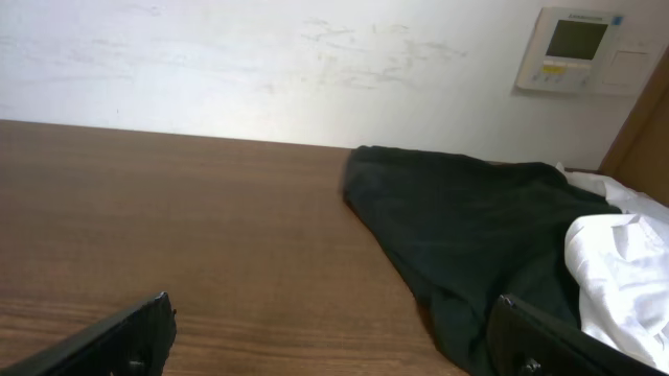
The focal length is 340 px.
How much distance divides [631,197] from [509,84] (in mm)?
252

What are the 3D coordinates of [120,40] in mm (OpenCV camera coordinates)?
(-334, -233, 533)

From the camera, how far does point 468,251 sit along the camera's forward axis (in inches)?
14.66

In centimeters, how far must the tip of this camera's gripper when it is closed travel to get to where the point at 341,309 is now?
22.5

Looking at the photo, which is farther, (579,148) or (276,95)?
(579,148)

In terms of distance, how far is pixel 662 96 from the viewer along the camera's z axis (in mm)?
579

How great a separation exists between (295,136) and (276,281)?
0.344m

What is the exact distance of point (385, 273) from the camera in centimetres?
35.2

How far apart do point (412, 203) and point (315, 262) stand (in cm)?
17.5

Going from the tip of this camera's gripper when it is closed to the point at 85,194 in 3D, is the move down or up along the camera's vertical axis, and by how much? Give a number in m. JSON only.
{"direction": "up", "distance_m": 0.025}

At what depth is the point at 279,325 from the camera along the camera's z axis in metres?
0.286

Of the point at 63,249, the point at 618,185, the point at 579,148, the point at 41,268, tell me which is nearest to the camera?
the point at 41,268

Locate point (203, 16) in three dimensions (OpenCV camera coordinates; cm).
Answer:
(-19.7, -26.3, 51.8)

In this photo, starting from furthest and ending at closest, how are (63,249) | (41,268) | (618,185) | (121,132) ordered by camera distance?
(121,132)
(618,185)
(63,249)
(41,268)

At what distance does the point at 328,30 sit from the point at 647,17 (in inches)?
19.48

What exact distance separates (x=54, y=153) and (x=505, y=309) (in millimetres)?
637

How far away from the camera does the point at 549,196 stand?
446mm

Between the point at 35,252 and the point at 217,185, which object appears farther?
the point at 217,185

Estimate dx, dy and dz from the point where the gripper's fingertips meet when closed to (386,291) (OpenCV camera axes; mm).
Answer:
(54, 68, 236)

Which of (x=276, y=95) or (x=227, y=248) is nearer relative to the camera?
(x=227, y=248)

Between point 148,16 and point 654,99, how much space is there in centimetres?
85.4

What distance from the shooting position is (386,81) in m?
0.572

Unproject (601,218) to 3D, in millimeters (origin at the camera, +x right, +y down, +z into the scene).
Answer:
(268, 32, 333)

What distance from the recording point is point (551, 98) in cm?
59.0

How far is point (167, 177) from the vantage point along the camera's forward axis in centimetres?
48.3

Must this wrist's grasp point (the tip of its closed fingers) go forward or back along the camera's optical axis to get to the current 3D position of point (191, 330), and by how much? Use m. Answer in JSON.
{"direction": "forward", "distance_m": 0.179}

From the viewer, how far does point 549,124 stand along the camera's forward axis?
2.020 ft
